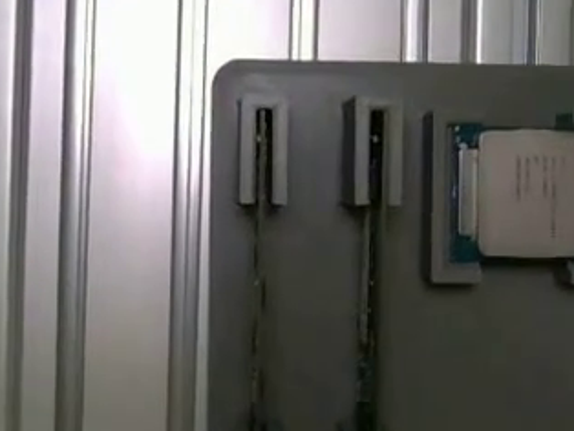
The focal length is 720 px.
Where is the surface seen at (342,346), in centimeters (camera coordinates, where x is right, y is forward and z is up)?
(1.9, 25.2, -4.5)

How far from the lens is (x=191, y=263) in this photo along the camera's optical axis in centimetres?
25.4

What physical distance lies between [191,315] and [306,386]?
47 mm

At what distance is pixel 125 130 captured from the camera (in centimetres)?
25.0

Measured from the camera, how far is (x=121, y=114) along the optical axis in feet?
0.82

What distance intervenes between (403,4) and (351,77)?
0.04 m

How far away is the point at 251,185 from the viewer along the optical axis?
0.22 meters

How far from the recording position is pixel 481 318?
256mm

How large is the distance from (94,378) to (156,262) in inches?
1.83

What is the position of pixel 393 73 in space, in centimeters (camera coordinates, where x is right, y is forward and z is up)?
(3.7, 25.2, 4.9)

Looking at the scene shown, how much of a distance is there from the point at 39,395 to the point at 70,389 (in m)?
0.01

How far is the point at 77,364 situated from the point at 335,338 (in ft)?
0.30

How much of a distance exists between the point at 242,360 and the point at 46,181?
93mm

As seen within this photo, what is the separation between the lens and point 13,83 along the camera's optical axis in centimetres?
24.5

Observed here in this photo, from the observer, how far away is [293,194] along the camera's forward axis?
0.817ft

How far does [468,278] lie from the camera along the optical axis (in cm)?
24.6

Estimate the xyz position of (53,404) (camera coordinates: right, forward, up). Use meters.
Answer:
(-0.082, 0.249, -0.067)

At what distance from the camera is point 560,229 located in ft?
0.81
